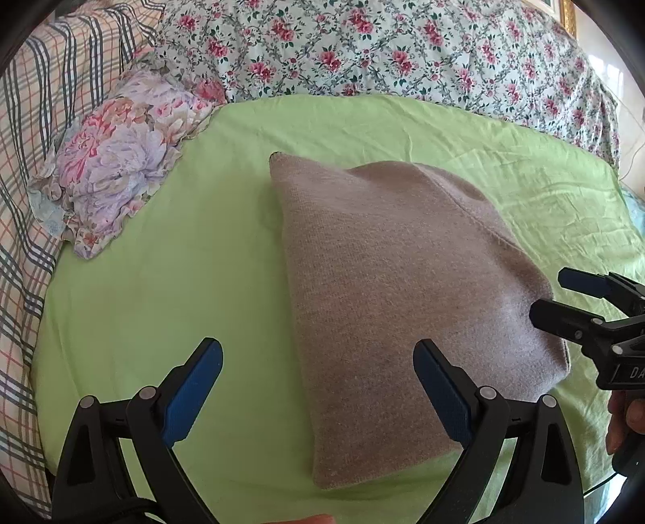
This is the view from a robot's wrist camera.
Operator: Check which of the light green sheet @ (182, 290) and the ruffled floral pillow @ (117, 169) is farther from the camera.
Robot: The ruffled floral pillow.
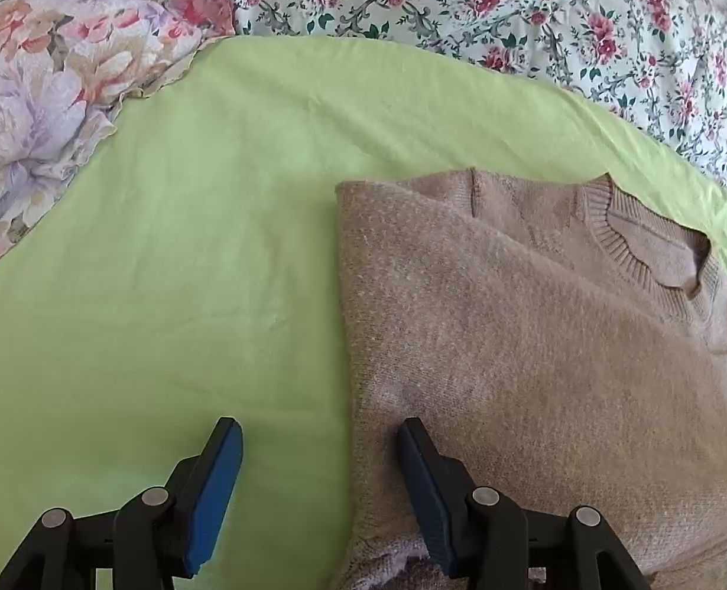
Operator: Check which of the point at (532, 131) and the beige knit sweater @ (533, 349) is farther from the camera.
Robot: The point at (532, 131).
